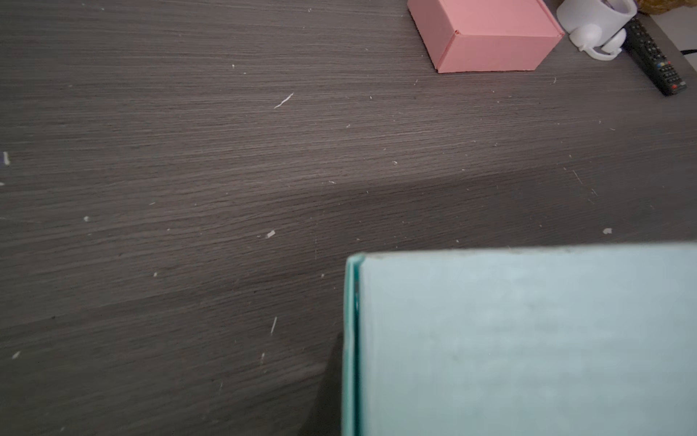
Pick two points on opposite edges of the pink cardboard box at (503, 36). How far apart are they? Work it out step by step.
True span ≈ 16.1 cm
Edges: (421, 36), (562, 36)
Apparent span = 562 - 421 = 141 px
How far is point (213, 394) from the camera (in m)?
0.138
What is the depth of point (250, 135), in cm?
20.1
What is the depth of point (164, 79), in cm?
20.4
